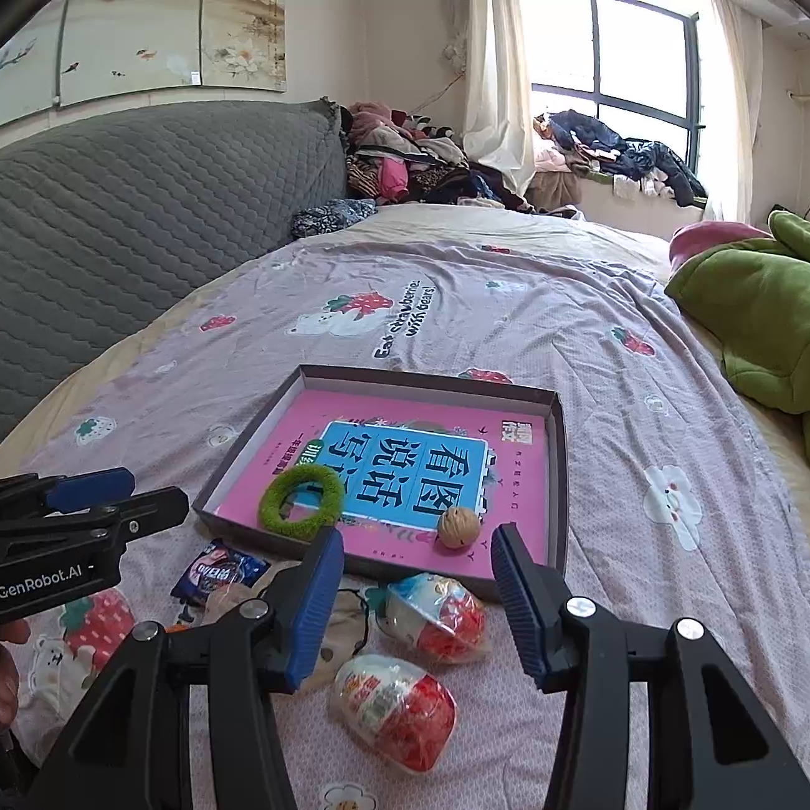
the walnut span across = 3.1 centimeters.
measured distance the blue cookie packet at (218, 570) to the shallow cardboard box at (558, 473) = 28.9 centimeters.
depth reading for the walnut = 26.9 centimeters.
